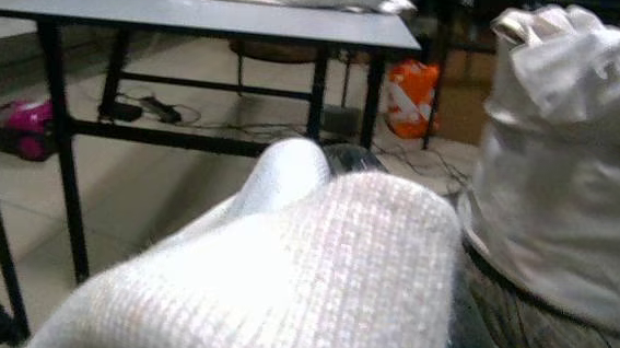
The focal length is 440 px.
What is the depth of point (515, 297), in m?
0.58
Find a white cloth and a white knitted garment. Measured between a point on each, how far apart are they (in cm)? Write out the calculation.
White cloth: at (549, 207), depth ≈ 53.8 cm
White knitted garment: at (318, 294), depth ≈ 5.3 cm
Gap in the image plane ≈ 32.8 cm
Depth gap = 53.8 - 5.3 = 48.5 cm
Straight-line distance = √(gap in the image plane² + depth gap²) = √(32.8² + 48.5²) = 58.5 cm
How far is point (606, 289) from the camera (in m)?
0.51
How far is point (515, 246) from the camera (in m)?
0.58
